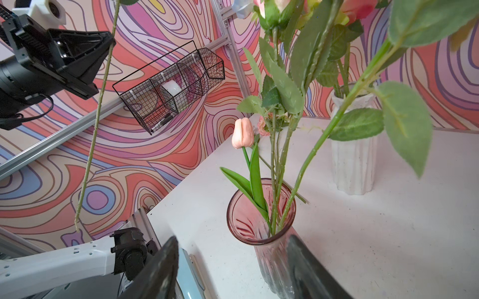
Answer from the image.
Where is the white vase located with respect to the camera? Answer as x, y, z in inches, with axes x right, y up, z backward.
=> (9.8, -0.4, -13.3)
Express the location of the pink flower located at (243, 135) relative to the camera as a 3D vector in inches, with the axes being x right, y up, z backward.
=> (0.8, 0.7, -9.7)
